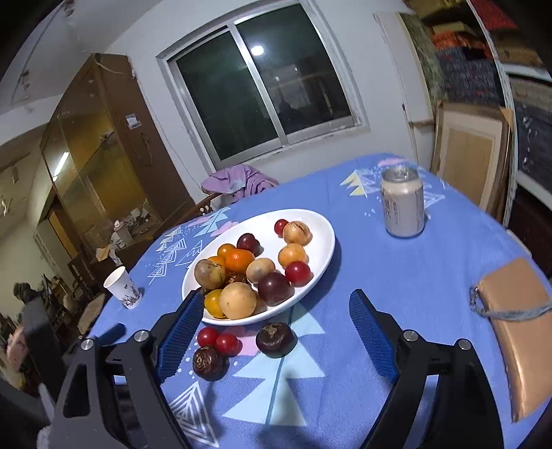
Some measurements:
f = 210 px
What's the straight distance from the drink can at 402,206 over to the white plate at 324,228?
Options: 0.121 m | 0.084 m

0.121 m

Please tell me the depth of the white plate at 324,228 as seen from the camera.
Options: 0.448 m | 0.157 m | 0.223 m | 0.316 m

0.316 m

Which object has the greater depth, the drink can at 402,206 or the paper cup at 122,287?
Options: the drink can | the paper cup

the paper cup

How far from the surface at 415,295 is the surface at 266,229?
Options: 0.699 m | 0.451 m | 0.291 m

0.291 m

Can you tell me whether the surface at 108,208 or the surface at 415,295 is closer to the camera?
Options: the surface at 415,295 | the surface at 108,208

the surface at 415,295

